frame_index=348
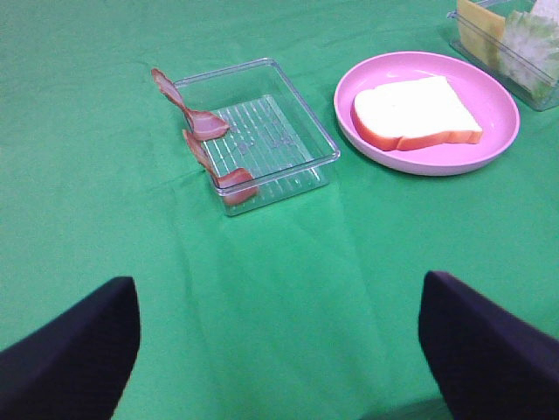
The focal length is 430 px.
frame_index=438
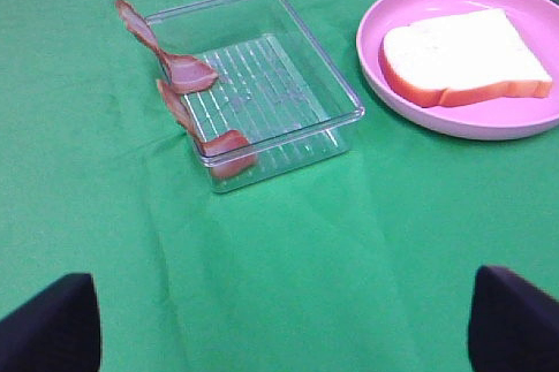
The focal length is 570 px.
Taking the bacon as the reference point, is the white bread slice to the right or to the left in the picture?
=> right
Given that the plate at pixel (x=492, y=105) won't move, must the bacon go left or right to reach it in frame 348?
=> right
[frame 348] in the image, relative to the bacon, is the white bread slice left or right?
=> right
